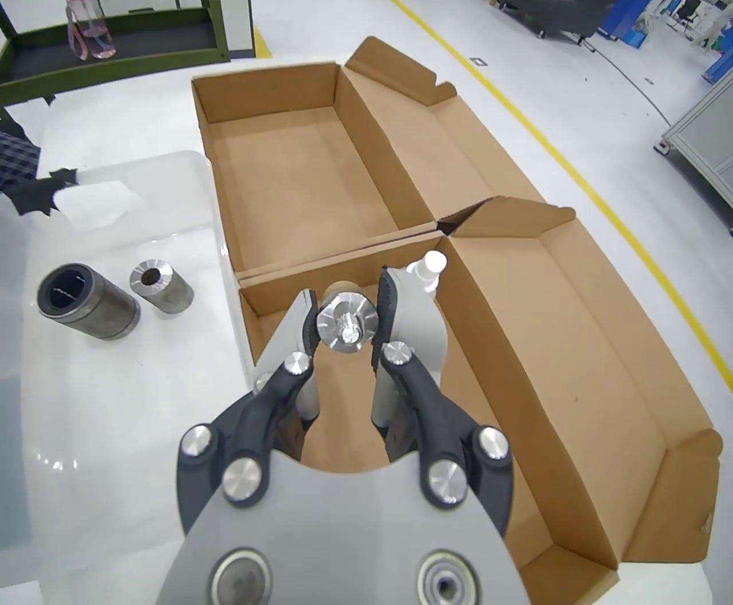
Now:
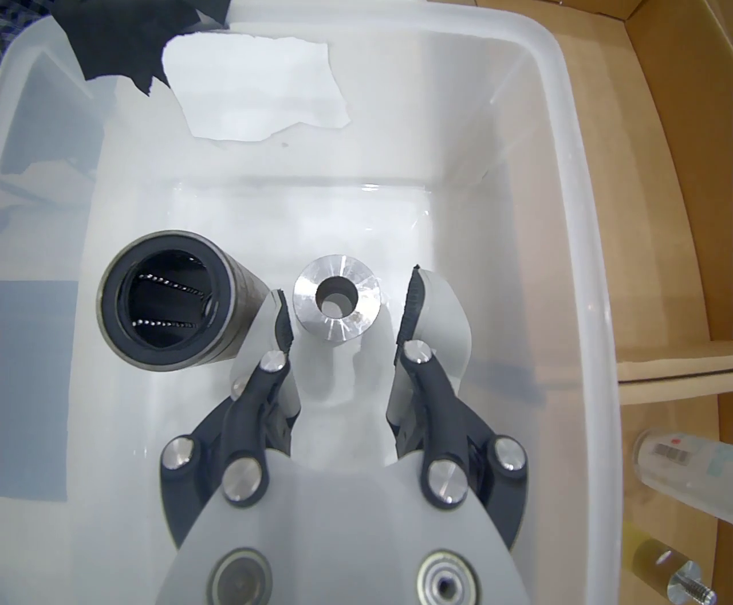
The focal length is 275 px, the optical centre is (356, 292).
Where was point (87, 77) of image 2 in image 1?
[20, 214]
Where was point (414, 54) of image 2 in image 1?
[157, 174]
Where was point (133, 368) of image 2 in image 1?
[57, 361]
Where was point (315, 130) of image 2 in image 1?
[136, 213]
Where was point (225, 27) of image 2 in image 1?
[77, 184]
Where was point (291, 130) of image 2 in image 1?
[124, 216]
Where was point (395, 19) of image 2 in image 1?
[141, 165]
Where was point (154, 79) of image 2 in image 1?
[51, 208]
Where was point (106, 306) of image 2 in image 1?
[40, 299]
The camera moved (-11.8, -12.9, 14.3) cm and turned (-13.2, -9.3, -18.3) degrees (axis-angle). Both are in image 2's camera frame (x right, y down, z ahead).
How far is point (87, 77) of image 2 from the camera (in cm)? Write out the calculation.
In image 1: (20, 214)
Lens distortion: too large to triangulate
Estimated depth ≈ 10.0 cm
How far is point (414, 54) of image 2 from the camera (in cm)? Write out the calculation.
In image 1: (157, 174)
Lens distortion: too large to triangulate
Estimated depth ≈ 9.9 cm
